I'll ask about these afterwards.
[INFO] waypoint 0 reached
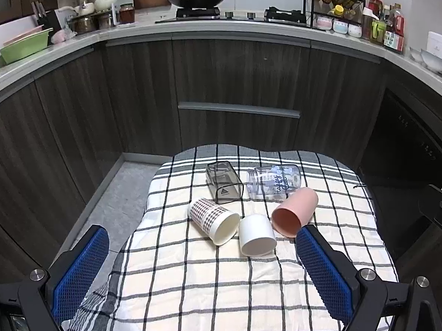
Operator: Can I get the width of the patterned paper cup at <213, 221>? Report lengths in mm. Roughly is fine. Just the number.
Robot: 64
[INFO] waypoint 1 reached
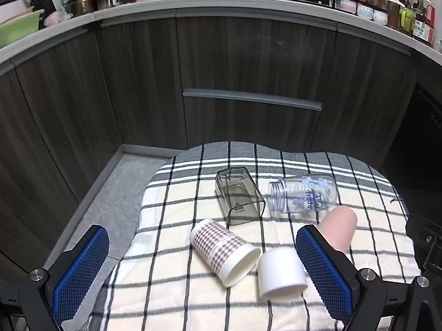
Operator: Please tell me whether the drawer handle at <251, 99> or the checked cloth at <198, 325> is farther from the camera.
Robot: drawer handle
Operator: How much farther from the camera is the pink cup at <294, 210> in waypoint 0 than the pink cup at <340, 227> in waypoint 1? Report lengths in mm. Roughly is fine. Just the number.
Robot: 110
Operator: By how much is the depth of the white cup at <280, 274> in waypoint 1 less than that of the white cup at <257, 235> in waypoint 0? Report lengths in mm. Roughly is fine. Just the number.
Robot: 120
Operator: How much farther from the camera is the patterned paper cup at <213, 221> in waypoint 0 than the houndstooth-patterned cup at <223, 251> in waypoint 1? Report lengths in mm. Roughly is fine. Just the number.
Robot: 120
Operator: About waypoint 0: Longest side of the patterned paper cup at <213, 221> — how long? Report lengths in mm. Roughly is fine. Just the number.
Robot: 103
